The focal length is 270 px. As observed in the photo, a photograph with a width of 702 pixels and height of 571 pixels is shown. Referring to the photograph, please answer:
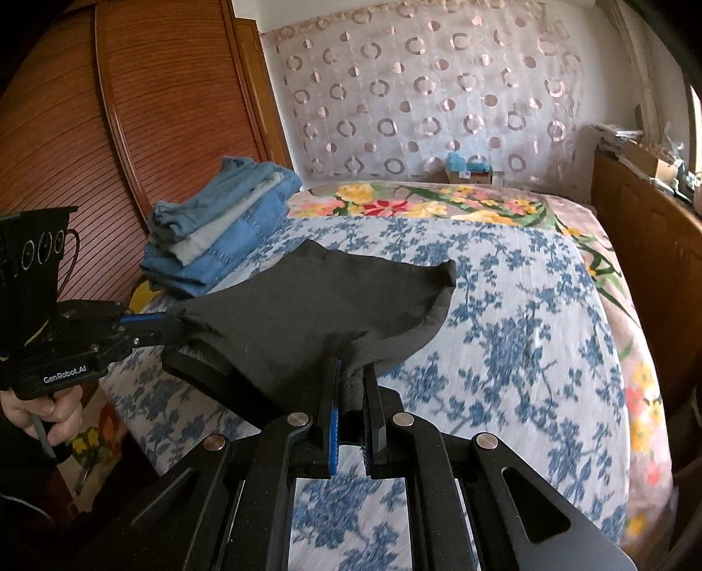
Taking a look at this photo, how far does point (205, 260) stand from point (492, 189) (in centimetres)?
129.3

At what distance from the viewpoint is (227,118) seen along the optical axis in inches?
36.84

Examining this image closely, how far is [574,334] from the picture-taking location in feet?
0.655

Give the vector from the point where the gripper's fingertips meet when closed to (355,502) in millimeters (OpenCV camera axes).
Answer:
(4, 100, 19)

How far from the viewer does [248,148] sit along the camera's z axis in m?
1.093

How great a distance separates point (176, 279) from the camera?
34.8 cm

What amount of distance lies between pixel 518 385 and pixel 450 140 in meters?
1.948

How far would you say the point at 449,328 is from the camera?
0.248 metres

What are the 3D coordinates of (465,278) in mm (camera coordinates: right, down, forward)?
(136, -26, 295)

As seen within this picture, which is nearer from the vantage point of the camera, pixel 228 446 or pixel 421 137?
pixel 228 446

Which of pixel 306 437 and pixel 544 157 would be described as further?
pixel 544 157

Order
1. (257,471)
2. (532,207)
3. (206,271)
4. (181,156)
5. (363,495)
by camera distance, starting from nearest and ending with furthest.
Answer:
(257,471) < (363,495) < (206,271) < (181,156) < (532,207)

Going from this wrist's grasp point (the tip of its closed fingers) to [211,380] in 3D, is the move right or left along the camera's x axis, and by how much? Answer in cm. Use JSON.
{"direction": "left", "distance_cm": 8.4}

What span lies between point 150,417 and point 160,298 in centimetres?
26.4

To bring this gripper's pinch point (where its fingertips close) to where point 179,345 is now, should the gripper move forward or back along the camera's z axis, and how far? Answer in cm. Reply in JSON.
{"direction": "forward", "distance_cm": 2.8}

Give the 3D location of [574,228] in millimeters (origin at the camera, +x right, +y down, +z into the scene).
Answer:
(904, -292, 775)

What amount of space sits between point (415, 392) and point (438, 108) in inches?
77.48

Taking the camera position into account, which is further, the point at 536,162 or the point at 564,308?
the point at 536,162

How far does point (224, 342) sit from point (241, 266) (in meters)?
0.296

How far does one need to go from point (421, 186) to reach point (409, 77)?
0.979 metres

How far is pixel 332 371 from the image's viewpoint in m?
0.107

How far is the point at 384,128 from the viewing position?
5.588 feet

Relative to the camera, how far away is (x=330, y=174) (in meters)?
2.133

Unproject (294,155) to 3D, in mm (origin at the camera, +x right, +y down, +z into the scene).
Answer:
(-467, -1275, 2113)

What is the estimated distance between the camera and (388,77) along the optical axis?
141.8cm

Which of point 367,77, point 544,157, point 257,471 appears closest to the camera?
point 257,471

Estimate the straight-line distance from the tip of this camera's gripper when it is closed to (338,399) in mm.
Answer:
31
